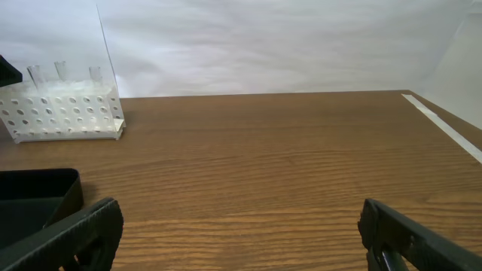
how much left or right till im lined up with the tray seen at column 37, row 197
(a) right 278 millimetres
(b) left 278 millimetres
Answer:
(b)
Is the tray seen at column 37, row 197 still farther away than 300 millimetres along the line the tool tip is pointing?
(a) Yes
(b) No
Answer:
(b)
